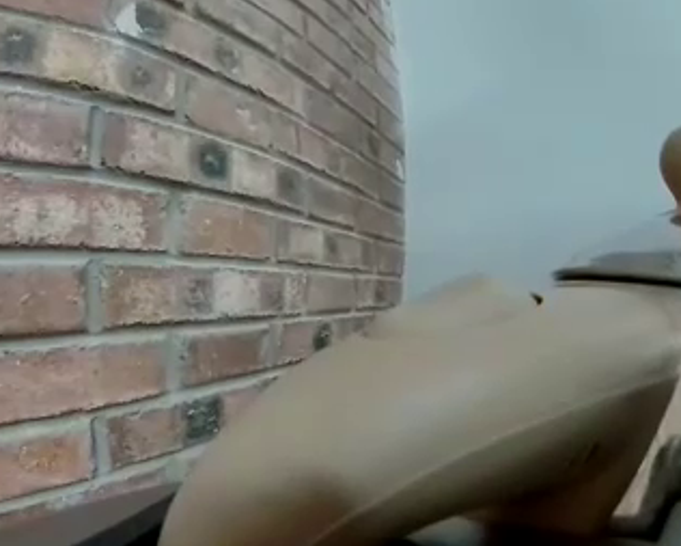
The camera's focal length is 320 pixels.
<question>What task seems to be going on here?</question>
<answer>Unclear from this view</answer>
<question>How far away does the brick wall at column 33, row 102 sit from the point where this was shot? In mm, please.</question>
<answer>139 mm</answer>
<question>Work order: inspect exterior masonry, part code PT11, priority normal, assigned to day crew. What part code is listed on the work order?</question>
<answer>PT11</answer>
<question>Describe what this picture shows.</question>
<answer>A close-up view shows a smooth, curved beige object in front of a brick wall, with a plain pale grey-blue area to the right of the bricks.</answer>
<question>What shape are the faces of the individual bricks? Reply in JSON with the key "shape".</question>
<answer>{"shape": "rectangular"}</answer>
